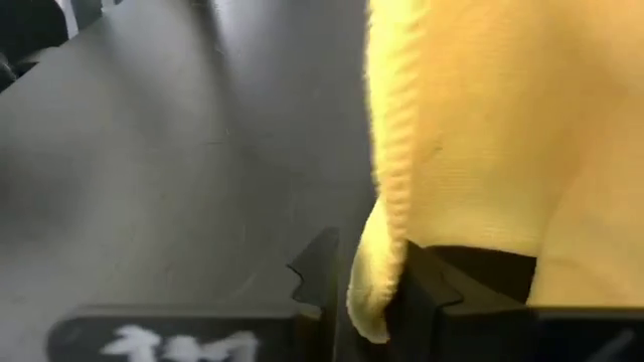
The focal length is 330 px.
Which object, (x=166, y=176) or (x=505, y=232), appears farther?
(x=166, y=176)

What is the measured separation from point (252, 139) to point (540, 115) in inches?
5.84

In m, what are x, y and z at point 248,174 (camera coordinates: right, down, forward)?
(-0.041, -0.005, 0.182)

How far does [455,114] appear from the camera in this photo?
120mm

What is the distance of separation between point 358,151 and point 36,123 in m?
0.239

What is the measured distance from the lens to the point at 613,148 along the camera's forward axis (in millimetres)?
120

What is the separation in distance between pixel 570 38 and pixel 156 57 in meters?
0.294

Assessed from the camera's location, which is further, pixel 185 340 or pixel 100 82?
pixel 100 82

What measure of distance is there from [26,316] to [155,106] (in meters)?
0.148

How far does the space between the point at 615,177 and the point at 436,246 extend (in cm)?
7.0

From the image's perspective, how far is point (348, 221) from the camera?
0.155 metres

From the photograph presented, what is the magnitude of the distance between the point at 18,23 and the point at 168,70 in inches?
100.76

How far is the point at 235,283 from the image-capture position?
0.141 metres

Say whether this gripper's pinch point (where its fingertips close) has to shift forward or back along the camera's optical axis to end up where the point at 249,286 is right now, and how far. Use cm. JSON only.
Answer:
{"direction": "forward", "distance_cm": 3.1}

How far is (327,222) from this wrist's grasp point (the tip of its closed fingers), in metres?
0.047

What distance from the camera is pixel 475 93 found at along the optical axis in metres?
0.117

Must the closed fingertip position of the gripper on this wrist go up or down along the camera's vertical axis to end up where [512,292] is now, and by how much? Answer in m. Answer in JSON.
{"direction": "down", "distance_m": 0.024}

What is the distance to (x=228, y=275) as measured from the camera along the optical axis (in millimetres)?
144

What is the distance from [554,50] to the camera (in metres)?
0.112

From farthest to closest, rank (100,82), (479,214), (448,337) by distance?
(100,82) > (479,214) > (448,337)

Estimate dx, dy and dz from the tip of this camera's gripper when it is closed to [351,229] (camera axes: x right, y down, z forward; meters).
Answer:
(0.003, 0.003, 0.042)

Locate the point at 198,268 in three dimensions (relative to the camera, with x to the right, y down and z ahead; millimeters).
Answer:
(-56, 39, 148)

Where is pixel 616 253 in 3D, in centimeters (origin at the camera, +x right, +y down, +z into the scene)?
(11.0, 2.6, 12.1)

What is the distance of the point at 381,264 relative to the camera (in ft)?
0.295

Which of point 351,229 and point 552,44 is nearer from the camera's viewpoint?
point 552,44

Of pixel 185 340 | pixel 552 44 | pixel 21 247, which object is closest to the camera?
pixel 185 340

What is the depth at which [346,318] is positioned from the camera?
4.96 inches
